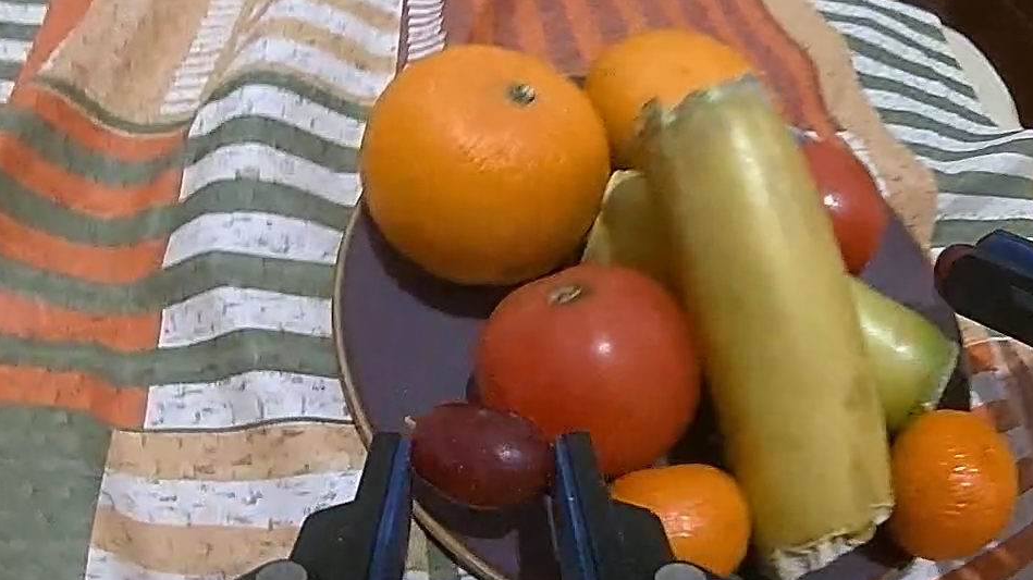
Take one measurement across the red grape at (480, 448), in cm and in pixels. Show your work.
True size: about 1.8 cm
Edges: (464, 504), (492, 409)
Size in the image = sqrt((492 - 464)^2 + (504 - 409)^2) = 99 px
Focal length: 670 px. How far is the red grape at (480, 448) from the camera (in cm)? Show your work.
Distance = focal length * true size / size in the image = 670 * 1.8 / 99 = 12.2 cm
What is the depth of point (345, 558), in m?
0.08
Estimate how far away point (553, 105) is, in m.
0.16
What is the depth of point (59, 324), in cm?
16.4
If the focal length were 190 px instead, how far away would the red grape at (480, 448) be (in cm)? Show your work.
Distance = focal length * true size / size in the image = 190 * 1.8 / 99 = 3.5 cm
